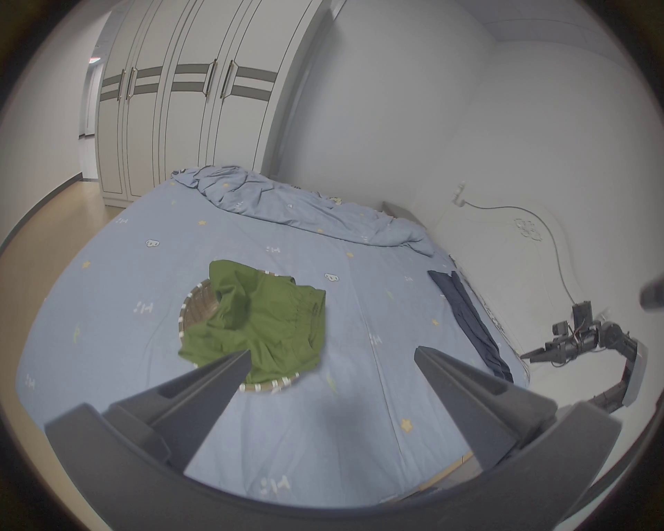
1. In this photo, does point (x=337, y=327) lie less than 0.2 meters from the point the shot was taken from?
no
2. How far is point (x=476, y=327) away from point (x=382, y=324) (m)? Leave out the unit.
0.585
3. Point (x=382, y=324) closer than 1.3 meters to the lens?
yes
4. Point (x=353, y=264) — depth (m)? Leave out the unit.
0.733
5. Give me the range from the camera to point (x=442, y=341). (in m) Leave out the unit.
0.574
6. Which is closer to where the photo was taken from, point (x=476, y=327) or point (x=261, y=173)?
point (x=476, y=327)
